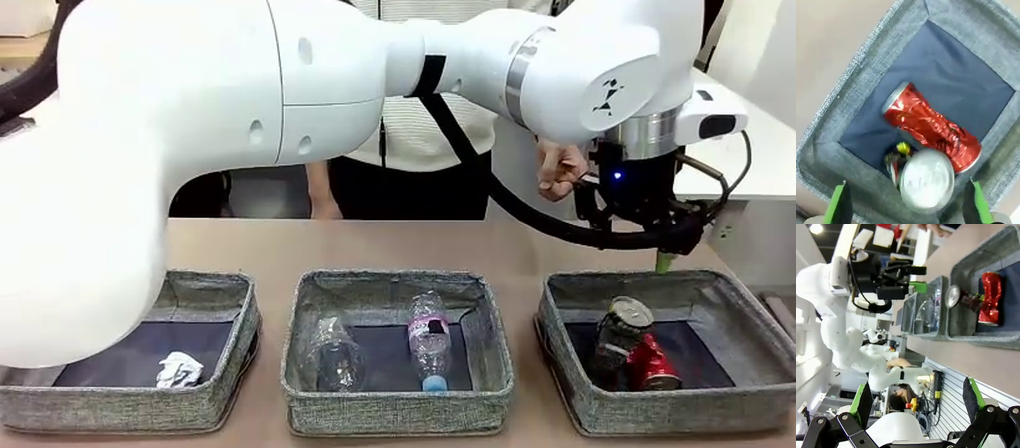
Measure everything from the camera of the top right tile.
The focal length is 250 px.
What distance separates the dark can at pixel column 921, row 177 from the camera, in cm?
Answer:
The camera is 21.3 cm from the dark can at pixel column 921, row 177.
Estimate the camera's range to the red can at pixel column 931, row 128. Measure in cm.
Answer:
Close to 30.1 cm.
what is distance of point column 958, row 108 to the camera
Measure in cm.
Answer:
Maybe 33.0 cm.
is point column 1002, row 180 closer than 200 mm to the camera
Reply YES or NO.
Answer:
NO
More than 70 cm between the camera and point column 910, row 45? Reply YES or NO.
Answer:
NO
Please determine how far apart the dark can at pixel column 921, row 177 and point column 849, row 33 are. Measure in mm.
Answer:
It's about 210 mm.
